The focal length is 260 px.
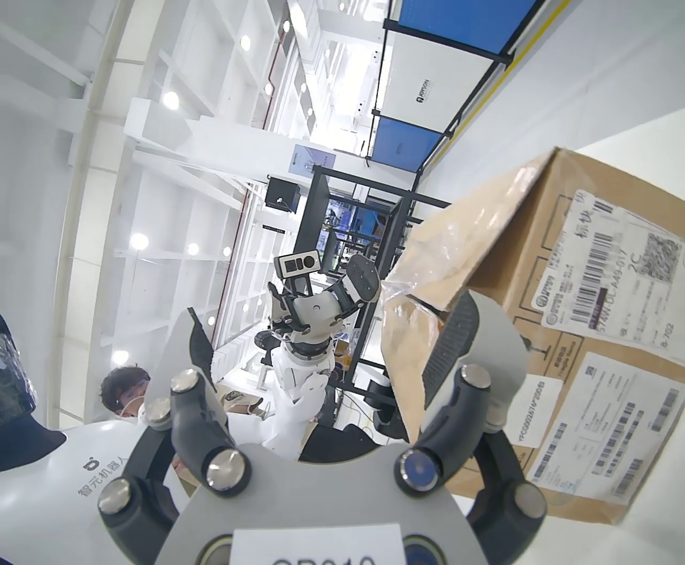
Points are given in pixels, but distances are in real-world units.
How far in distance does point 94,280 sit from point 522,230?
4310mm

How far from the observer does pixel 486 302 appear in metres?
0.092

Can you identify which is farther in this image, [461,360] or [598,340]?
[598,340]

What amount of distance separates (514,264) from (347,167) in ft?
11.536

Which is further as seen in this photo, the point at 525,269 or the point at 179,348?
the point at 525,269

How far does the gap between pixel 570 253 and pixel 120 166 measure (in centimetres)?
434.3

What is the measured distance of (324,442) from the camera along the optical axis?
2.939 feet

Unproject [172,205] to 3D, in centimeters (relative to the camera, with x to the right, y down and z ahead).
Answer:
(-255.4, -110.3, 407.1)

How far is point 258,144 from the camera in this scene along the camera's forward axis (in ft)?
11.407

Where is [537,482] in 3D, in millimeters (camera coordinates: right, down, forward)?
(142, 144, 167)

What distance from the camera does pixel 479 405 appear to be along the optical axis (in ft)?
0.230

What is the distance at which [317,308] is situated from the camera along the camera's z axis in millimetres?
335

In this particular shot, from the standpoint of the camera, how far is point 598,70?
1035mm

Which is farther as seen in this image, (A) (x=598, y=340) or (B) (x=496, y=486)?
(A) (x=598, y=340)

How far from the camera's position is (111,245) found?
3.251m

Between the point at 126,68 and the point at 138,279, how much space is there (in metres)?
2.753

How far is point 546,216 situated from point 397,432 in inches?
57.27

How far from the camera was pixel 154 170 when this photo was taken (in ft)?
12.002

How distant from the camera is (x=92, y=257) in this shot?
3156 mm

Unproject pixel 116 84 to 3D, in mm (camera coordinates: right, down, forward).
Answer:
(-2698, -2374, 3012)

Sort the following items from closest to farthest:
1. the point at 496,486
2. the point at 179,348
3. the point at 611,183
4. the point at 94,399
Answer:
the point at 496,486 → the point at 179,348 → the point at 611,183 → the point at 94,399

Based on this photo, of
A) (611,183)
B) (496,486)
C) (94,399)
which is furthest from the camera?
(94,399)

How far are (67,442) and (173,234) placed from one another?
4.507 meters
